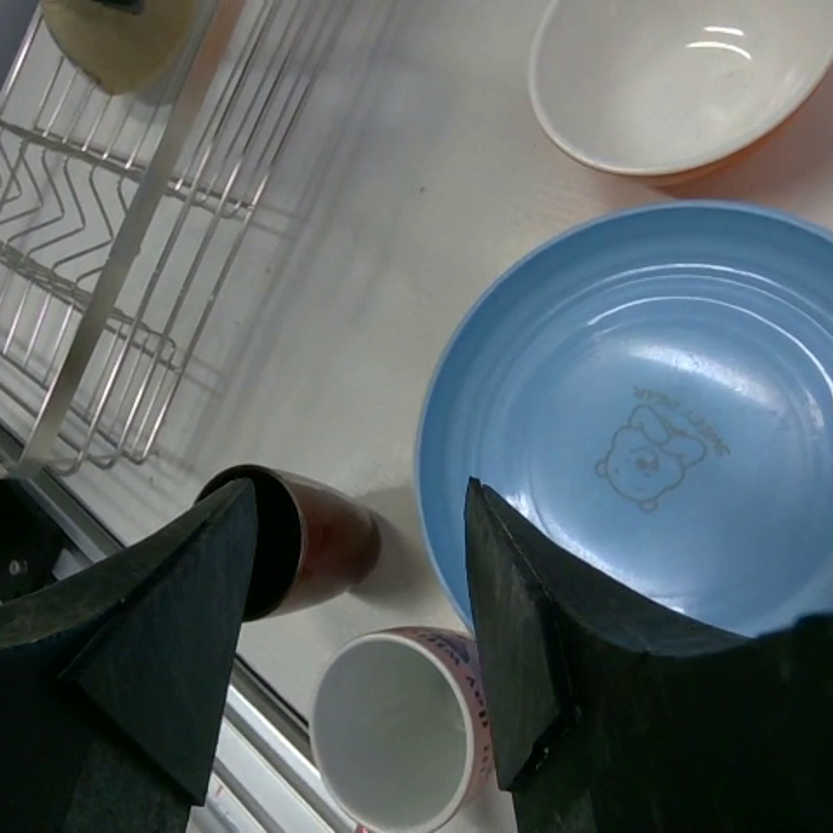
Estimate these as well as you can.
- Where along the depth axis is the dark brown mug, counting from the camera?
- 28.8 cm
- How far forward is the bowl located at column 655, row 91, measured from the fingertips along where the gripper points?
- 24.5 cm
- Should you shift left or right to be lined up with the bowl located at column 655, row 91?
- Right
